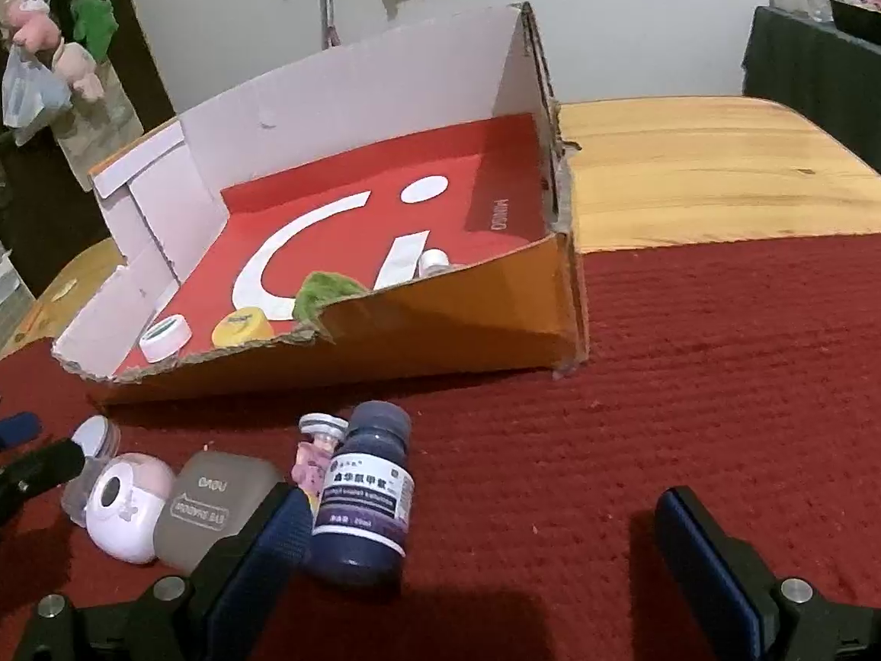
the dark blue bottle grip opening:
2.5 centimeters
spatial distance the dark blue bottle at (x=366, y=493) to the small pink figurine at (x=316, y=455):
3.4 centimeters
the small pink figurine depth:
14.4 centimeters
